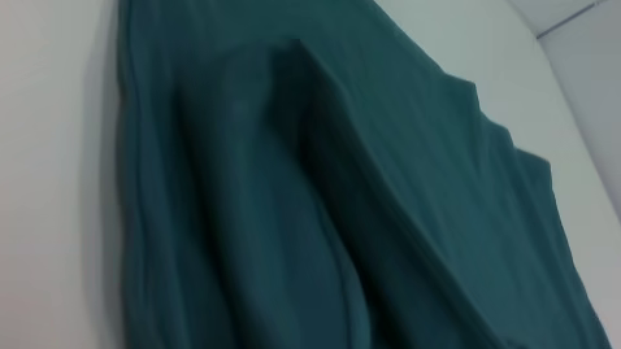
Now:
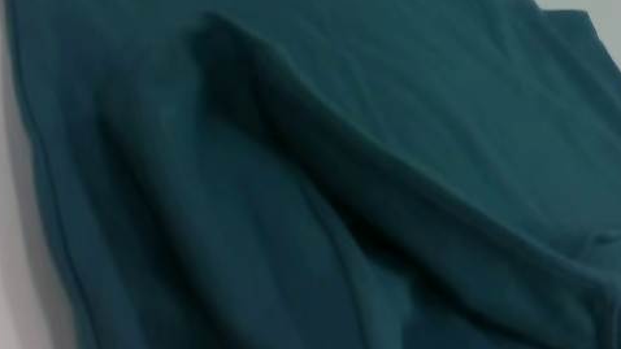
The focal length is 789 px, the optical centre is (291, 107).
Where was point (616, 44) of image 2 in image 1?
[563, 201]
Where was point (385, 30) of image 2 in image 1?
[393, 111]
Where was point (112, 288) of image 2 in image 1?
[154, 231]
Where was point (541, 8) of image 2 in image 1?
[514, 145]
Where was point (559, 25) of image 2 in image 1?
[525, 165]
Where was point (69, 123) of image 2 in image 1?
[156, 86]
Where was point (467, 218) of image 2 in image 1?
[441, 286]
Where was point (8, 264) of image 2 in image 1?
[85, 179]
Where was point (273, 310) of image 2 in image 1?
[274, 299]
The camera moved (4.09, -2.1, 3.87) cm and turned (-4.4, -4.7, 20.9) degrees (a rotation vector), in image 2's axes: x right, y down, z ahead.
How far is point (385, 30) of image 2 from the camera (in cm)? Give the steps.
Same point in image 1: (393, 111)
Lens distortion: small
With the camera's turn undone = (393, 111) rotated by (4.4, 4.7, -20.9) degrees = (442, 2)
Disparity in x = 442 - 385 = 57 px
Pixels from centre = 442 - 291 = 151 px
Depth = (focal length * move right - pixels from centre * move ahead) / disparity = (789 * 4.09 - 151 * 3.87) / 57 = (3227.01 - 584.37) / 57 = 2642.64 / 57 = 46.4 cm
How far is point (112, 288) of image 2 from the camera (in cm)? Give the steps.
Same point in image 1: (154, 231)
Lens distortion: small
With the camera's turn undone = (154, 231) rotated by (4.4, 4.7, -20.9) degrees = (261, 198)
Disparity in x = 261 - 112 = 149 px
Pixels from centre = 261 - 291 = -30 px
Depth = (focal length * move right - pixels from centre * move ahead) / disparity = (789 * 4.09 - (-30) * 3.87) / 149 = (3227.01 - (-116.1)) / 149 = 3343.11 / 149 = 22.4 cm
